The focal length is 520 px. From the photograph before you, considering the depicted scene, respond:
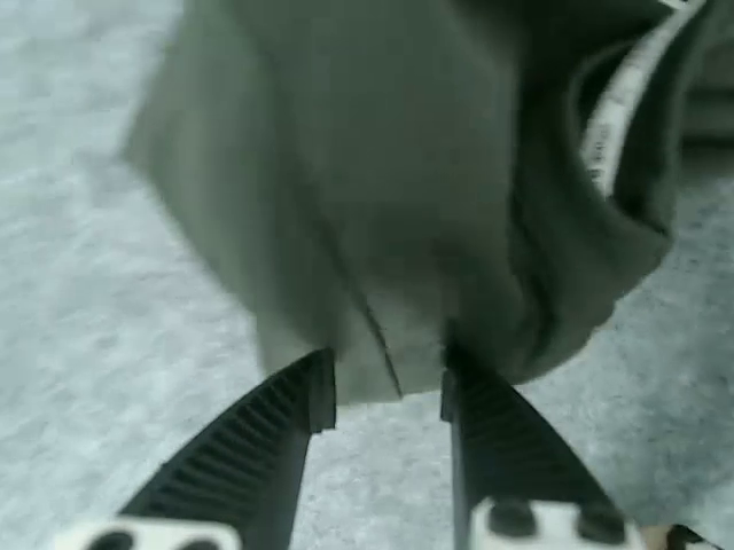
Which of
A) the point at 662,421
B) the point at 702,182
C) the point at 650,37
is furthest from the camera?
the point at 662,421

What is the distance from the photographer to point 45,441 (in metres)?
0.218

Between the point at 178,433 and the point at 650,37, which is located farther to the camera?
the point at 178,433

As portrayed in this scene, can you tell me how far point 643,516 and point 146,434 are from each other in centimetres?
21.7

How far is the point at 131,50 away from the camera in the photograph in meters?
0.165

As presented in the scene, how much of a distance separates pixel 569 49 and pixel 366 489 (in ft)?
0.607

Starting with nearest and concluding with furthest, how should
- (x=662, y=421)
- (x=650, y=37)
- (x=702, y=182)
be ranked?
(x=650, y=37) < (x=702, y=182) < (x=662, y=421)

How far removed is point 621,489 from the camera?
223mm

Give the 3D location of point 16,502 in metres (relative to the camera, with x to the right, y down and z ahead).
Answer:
(-0.156, 0.101, 0.230)

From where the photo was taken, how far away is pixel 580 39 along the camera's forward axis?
150 millimetres

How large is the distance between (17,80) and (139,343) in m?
0.099

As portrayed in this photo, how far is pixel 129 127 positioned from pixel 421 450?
0.544 feet

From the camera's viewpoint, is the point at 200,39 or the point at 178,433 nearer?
the point at 200,39

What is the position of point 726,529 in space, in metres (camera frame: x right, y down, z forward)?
(0.162, 0.114, 0.230)

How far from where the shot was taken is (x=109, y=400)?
21.0cm

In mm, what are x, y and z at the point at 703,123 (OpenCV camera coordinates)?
(105, -47, 160)

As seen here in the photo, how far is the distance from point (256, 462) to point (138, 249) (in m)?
0.121

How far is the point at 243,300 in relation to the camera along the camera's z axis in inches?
7.35

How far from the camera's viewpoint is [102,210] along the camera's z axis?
182 mm

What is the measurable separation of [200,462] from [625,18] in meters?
0.159

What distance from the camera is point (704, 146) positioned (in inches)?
6.57

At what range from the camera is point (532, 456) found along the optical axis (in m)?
0.091

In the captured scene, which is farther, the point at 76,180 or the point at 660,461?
the point at 660,461
